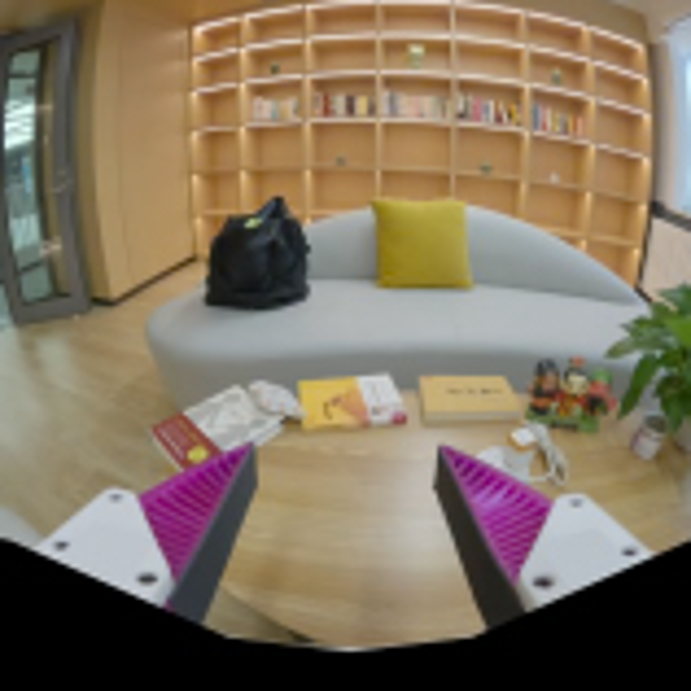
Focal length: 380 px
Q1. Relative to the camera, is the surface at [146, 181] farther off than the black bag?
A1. yes

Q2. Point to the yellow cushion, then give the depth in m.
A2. [422, 242], 1.47 m

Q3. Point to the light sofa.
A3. [387, 308]

